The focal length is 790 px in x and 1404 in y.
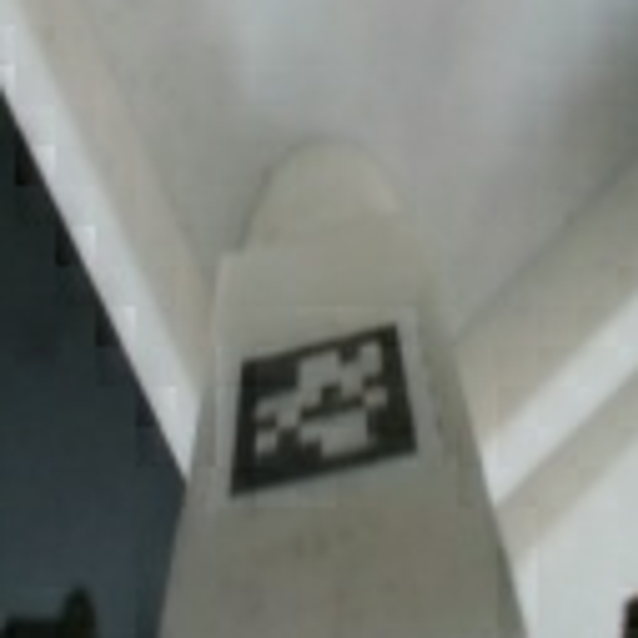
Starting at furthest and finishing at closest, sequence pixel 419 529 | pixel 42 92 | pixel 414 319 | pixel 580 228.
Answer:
pixel 580 228
pixel 42 92
pixel 414 319
pixel 419 529

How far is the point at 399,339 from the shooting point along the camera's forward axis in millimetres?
99

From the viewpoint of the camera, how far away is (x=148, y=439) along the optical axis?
6.39 inches

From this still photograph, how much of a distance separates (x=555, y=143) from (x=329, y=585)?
9.3 centimetres

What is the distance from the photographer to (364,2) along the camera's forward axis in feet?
0.47

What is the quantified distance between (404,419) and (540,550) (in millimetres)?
61

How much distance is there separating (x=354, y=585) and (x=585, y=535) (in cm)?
7.8

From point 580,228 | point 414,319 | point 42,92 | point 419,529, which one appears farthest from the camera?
point 580,228

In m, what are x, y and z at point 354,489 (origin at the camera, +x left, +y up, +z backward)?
(-0.004, -0.010, -0.081)

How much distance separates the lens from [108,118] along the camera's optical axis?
0.470ft

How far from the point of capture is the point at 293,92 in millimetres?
147

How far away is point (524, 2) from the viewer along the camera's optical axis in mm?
144

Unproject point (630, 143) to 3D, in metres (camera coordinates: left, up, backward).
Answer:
(-0.058, 0.018, -0.148)

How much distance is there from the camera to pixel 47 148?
12.3 cm

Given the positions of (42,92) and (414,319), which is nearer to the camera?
(414,319)

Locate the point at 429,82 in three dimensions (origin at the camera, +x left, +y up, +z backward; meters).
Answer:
(-0.021, 0.025, -0.147)

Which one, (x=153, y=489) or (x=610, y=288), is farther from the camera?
(x=153, y=489)

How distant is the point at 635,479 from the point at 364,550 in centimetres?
7.8

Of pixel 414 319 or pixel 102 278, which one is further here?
pixel 102 278

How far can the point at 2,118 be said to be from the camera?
5.79 inches

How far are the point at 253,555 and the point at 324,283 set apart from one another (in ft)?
0.12

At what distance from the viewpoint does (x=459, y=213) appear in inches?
5.98

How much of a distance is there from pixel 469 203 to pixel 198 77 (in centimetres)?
5.3
